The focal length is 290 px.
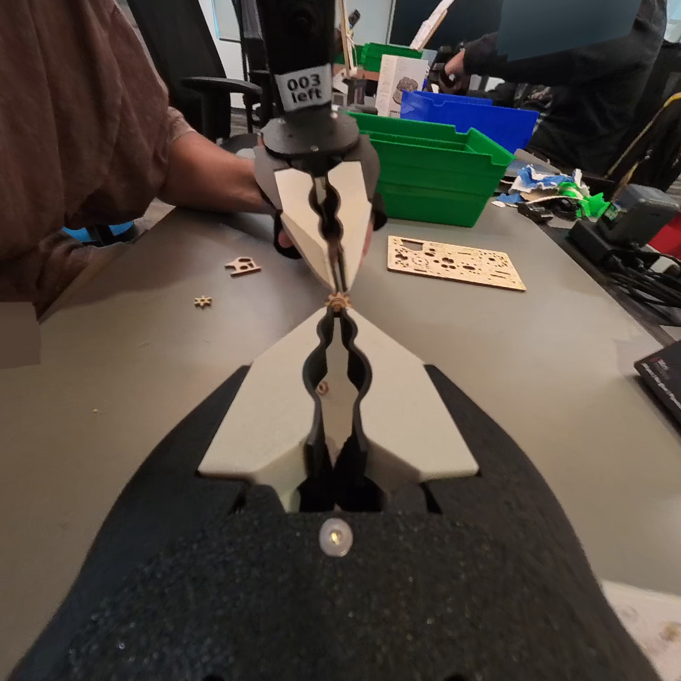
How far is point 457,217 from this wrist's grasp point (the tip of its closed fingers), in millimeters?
394

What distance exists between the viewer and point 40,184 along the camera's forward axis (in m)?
0.257

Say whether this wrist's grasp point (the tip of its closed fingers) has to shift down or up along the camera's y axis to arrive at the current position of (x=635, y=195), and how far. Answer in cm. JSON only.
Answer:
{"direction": "up", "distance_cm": 17.7}

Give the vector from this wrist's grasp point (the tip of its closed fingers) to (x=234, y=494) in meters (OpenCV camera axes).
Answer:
(-0.021, 0.047, -0.093)

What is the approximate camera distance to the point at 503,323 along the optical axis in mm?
297

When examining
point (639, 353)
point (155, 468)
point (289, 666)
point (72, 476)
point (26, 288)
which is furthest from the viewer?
point (26, 288)

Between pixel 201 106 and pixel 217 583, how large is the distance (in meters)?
1.265

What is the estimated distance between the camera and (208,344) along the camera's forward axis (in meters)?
0.237

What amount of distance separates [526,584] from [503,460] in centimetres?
2.6

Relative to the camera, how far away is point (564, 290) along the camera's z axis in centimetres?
35.4

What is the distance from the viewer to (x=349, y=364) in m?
0.108

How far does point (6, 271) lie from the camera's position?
29.4cm

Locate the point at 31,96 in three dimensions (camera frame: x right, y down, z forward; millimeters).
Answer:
(-244, -193, 226)

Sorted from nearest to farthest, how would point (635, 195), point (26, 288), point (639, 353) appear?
point (639, 353)
point (26, 288)
point (635, 195)

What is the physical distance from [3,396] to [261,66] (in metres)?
2.044

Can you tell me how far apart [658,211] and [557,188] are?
8.39 inches

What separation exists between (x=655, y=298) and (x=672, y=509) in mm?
305

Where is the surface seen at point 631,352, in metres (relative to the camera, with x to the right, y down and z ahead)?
(0.288, 0.012, 0.282)

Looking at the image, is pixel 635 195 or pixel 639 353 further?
pixel 635 195

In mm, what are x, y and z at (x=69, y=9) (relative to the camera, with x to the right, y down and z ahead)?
(-220, -269, 232)

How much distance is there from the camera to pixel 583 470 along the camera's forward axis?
192mm

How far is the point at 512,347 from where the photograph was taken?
27.2 cm

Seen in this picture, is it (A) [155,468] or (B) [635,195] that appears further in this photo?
(B) [635,195]

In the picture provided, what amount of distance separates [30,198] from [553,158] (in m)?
1.374

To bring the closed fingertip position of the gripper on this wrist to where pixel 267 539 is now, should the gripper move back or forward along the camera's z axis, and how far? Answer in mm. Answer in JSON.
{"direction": "back", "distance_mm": 103}

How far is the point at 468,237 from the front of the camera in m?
0.439

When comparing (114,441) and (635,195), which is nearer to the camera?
(114,441)
